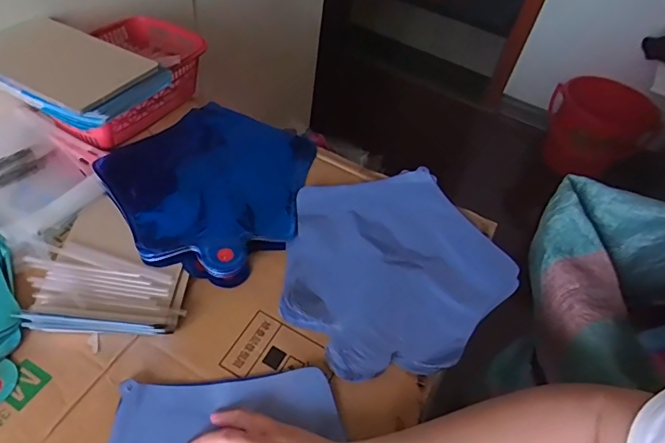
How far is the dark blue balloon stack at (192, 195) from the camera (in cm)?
55.1
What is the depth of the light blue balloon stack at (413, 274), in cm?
49.8
